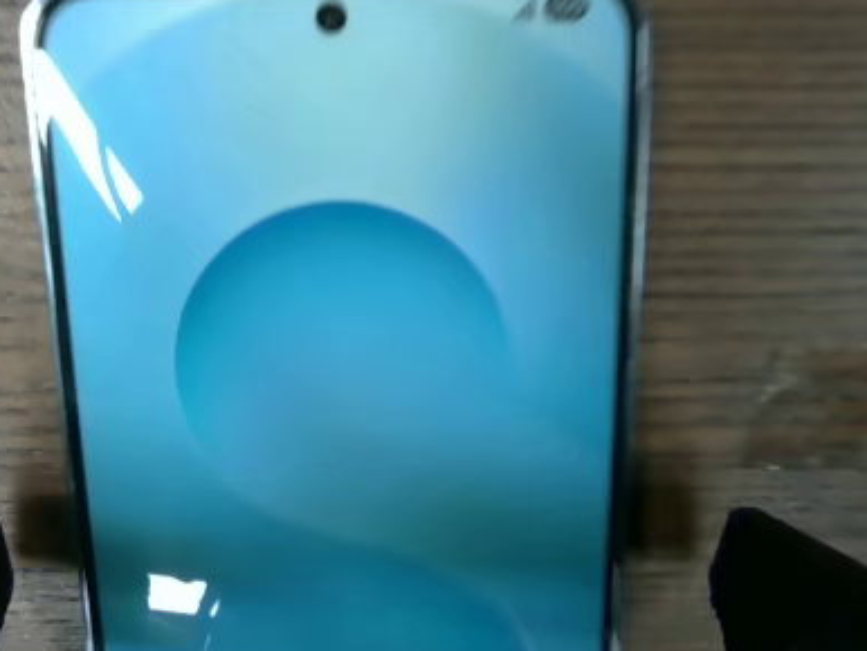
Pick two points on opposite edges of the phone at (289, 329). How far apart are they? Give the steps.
Real size ≈ 7.5 cm
Opposite edges: (55, 329), (634, 329)
Apparent size = 634 - 55 = 579 px
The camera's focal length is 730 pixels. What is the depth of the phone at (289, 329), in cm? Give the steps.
Distance = focal length · real size / apparent size = 730 · 7.5 / 579 = 9.5 cm
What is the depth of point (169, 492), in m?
0.095
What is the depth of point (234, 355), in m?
0.092
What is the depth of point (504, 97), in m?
0.087
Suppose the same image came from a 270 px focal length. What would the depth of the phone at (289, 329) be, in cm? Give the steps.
Distance = focal length · real size / apparent size = 270 · 7.5 / 579 = 3.5 cm
